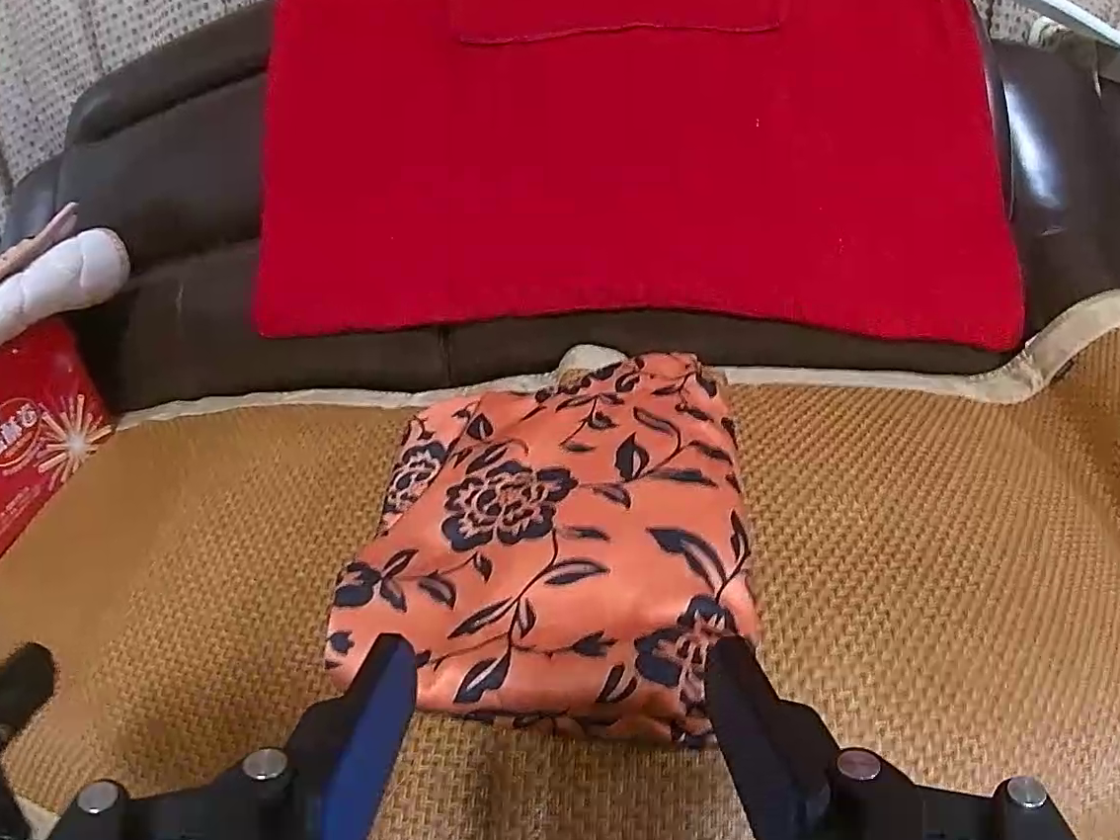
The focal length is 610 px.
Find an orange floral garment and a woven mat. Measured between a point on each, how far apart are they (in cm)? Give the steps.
Orange floral garment: pixel (553, 537), depth ≈ 32.9 cm
Woven mat: pixel (987, 577), depth ≈ 34.3 cm
Difference in the image plane ≈ 30.8 cm
Depth difference = 34.3 − 32.9 = 1.4 cm
Distance = √(difference in the image plane² + depth difference²) = √(30.8² + 1.4²) = 30.8 cm
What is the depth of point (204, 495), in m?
0.497
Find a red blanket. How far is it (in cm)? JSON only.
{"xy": [631, 132], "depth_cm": 54.0}
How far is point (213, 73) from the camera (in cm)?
59.2
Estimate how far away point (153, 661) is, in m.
0.360
